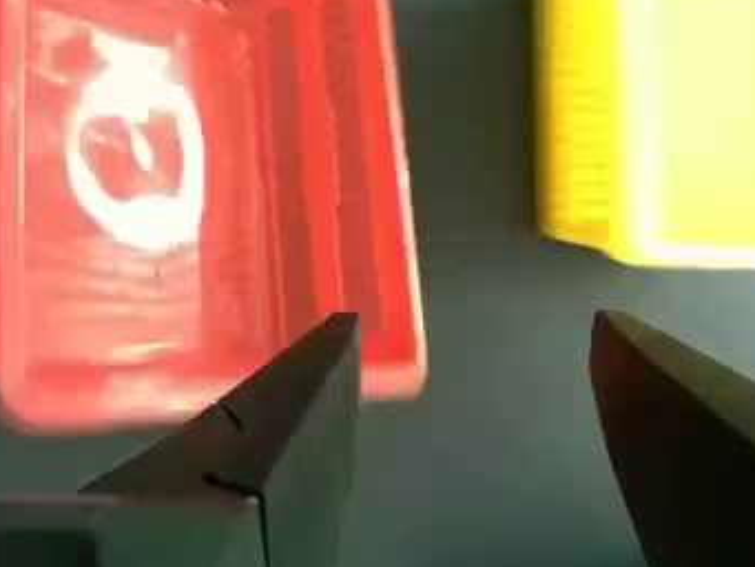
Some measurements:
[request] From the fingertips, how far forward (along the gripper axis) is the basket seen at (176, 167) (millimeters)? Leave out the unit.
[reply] 134
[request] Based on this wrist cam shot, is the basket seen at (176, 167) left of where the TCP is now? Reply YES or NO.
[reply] YES
